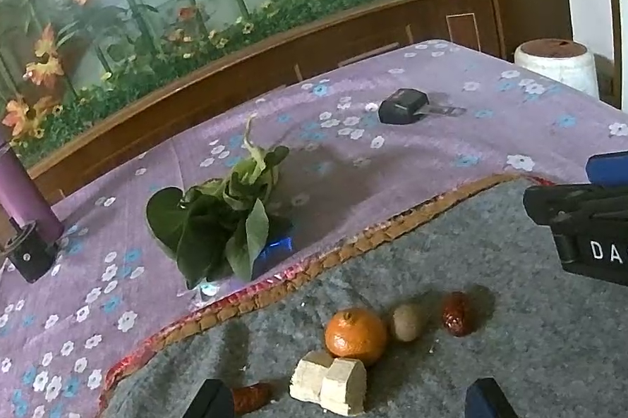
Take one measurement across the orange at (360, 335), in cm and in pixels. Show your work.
Physical span ≈ 3.5 cm
Edge pixels: (327, 325), (386, 343)
Span in pixels = sqrt((386 - 327)^2 + (343 - 325)^2) = 62 px
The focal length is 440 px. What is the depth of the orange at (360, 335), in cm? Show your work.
Depth = focal length * physical span / span in pixels = 440 * 3.5 / 62 = 24.8 cm
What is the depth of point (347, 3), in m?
1.265
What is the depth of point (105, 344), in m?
0.342
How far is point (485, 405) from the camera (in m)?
0.098
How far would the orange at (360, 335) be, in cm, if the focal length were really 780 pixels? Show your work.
Depth = focal length * physical span / span in pixels = 780 * 3.5 / 62 = 44.0 cm
